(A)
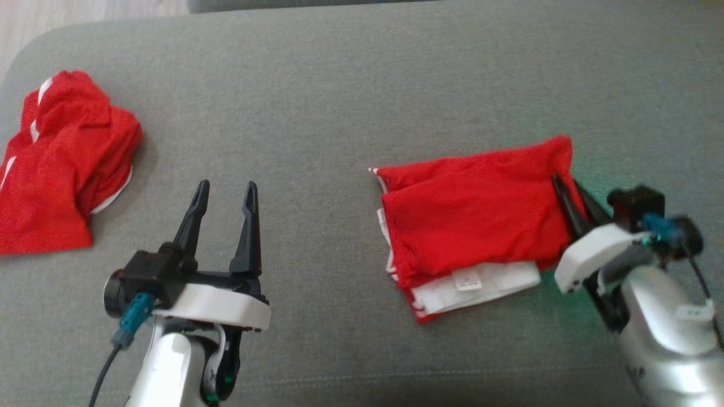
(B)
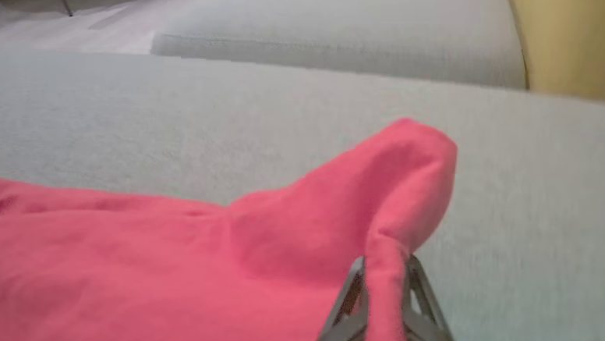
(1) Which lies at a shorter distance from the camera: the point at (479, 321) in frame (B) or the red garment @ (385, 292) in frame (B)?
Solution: The red garment @ (385, 292) in frame (B).
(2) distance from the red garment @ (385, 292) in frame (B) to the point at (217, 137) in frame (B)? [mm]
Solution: 212 mm.
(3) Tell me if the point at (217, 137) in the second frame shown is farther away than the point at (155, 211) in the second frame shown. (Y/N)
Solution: Y.
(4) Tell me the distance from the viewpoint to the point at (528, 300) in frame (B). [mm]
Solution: 144 mm.
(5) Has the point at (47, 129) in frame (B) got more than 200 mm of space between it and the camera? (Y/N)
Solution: Y.
